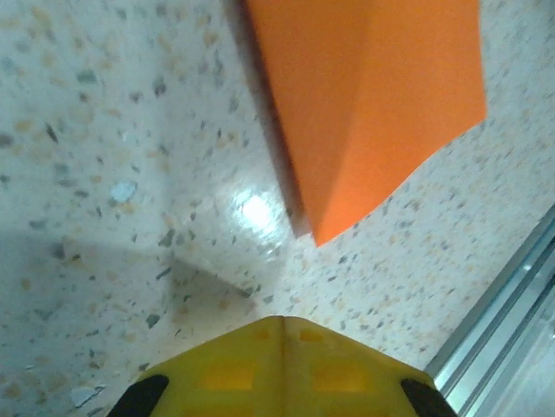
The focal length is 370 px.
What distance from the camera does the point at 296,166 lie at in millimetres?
90

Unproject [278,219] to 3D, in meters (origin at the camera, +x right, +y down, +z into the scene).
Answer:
(0.000, 0.003, 0.093)

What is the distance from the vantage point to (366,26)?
0.308 ft

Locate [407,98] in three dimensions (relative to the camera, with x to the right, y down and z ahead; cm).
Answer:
(3.9, -3.3, 11.0)

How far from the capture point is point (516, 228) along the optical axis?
0.596 feet

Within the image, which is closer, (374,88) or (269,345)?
(269,345)

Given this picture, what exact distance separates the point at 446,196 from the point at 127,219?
11.3 cm

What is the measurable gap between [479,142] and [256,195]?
104 millimetres

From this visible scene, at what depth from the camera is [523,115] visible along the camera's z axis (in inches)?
6.38

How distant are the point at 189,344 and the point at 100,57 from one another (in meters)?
0.062

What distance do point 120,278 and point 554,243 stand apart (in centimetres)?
24.2

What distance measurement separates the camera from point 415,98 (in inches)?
4.40

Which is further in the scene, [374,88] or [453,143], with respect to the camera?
[453,143]

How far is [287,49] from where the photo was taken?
82 millimetres

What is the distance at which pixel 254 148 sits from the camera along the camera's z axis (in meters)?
0.085

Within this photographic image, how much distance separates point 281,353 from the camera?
71 millimetres

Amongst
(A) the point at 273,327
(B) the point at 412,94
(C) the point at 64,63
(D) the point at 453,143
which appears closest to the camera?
(C) the point at 64,63

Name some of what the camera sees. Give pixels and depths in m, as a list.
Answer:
- speckled beige tabletop (88, 165): 0.065 m
